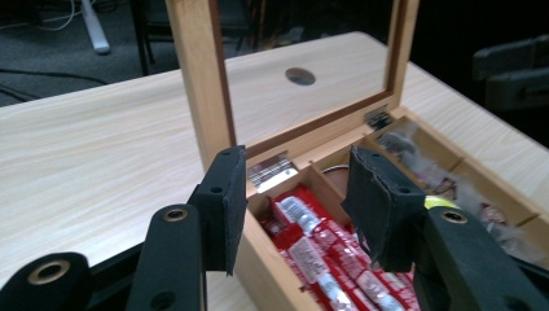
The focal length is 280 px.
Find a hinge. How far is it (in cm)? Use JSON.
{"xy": [275, 170], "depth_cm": 21.6}
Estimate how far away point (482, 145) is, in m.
0.409
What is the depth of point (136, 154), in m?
0.292
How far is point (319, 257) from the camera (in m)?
0.171
